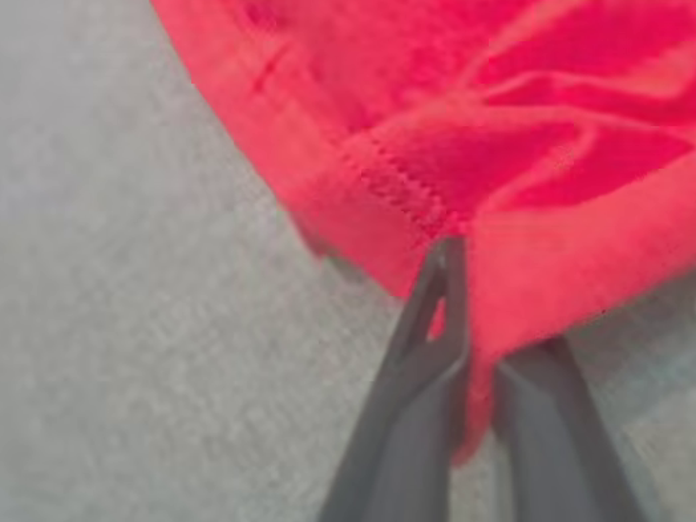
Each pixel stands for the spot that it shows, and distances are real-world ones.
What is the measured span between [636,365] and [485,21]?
71mm

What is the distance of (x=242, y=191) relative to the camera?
0.516 feet

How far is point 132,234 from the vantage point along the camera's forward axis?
0.169m

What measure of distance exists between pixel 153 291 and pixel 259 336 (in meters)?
0.030

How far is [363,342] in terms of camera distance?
0.452 ft

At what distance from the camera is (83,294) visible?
17.2 cm

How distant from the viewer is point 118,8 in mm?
197

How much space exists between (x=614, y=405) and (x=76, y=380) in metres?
0.118

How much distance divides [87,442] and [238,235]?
54 mm

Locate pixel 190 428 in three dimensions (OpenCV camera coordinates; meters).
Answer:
(-0.032, 0.034, 0.151)

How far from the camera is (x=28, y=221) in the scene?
18.7 centimetres

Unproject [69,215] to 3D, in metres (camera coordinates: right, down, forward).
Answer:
(-0.069, -0.012, 0.180)

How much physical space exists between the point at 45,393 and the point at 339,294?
0.075m

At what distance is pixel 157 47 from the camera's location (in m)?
0.183

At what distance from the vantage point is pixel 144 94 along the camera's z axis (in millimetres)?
180

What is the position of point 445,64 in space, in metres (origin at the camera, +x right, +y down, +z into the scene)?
(0.018, -0.038, 0.122)

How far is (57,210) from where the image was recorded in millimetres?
183

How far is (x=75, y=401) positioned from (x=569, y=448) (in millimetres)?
128
